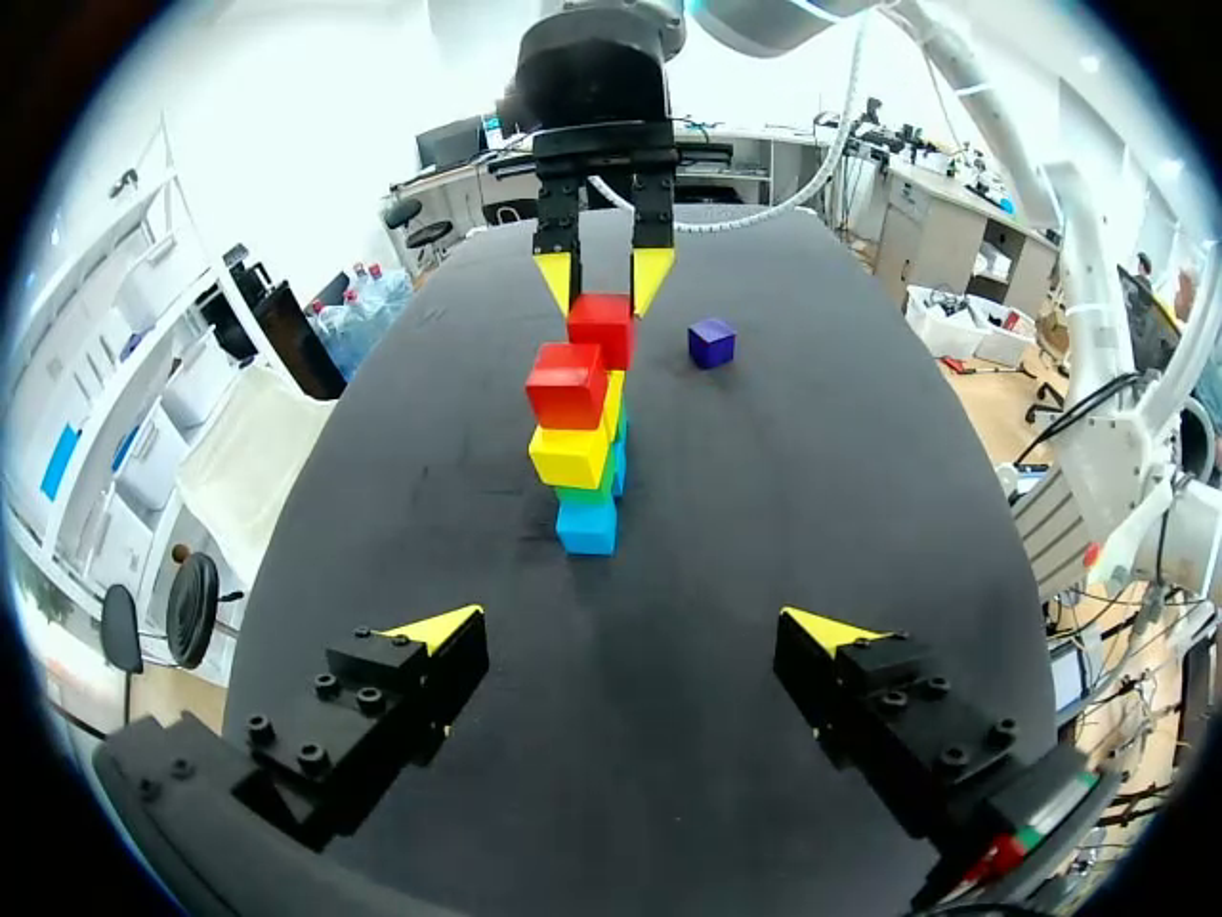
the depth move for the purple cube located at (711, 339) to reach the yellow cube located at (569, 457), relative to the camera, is closer
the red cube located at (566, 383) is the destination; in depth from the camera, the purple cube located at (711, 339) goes closer
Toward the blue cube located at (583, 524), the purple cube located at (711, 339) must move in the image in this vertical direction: down.
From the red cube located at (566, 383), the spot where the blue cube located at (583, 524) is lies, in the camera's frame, 0 inches to the right, 3 inches down and 2 inches forward.
